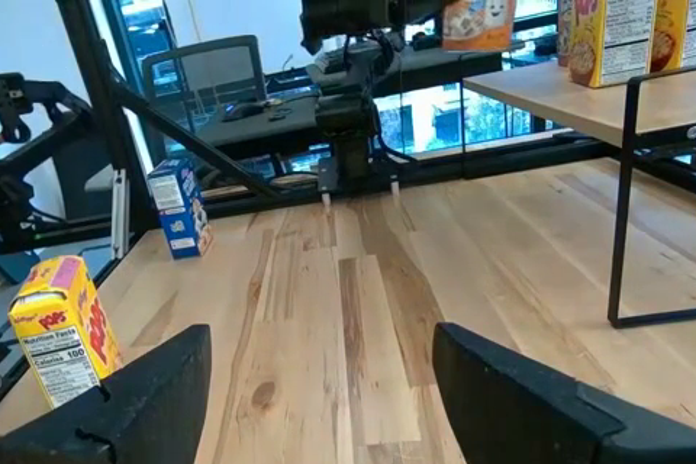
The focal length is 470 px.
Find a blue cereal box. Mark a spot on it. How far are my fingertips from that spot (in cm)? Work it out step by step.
Where the fingertips would meet: at (330, 342), depth: about 10.9 cm
Blue cereal box: at (173, 180), depth: about 59.8 cm
Ahead = object depth - fingertip depth = 59.8 - 10.9 = 48.9 cm
Right of the fingertips: about -15.2 cm
Down from the fingertips: about -12.2 cm
Total distance = sqrt(ahead^2 + right^2 + down^2) = sqrt(48.9^2 + (-15.2)^2 + (-12.2)^2) = 52.6 cm
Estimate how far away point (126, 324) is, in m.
0.52
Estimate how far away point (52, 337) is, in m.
0.31
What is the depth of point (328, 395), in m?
0.35
